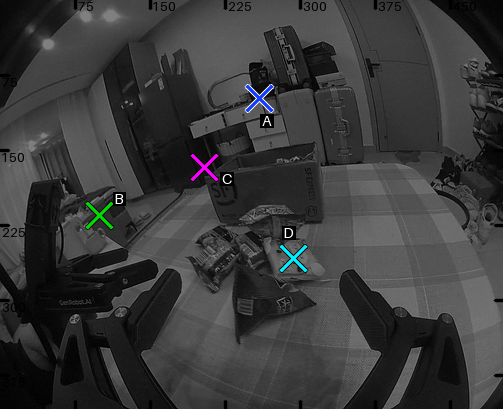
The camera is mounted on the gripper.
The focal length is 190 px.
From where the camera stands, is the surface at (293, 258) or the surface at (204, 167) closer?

surface at (293, 258)

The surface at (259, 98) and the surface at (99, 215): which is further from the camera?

surface at (259, 98)

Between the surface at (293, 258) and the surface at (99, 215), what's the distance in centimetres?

161.7

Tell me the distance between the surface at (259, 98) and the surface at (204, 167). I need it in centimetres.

118.0

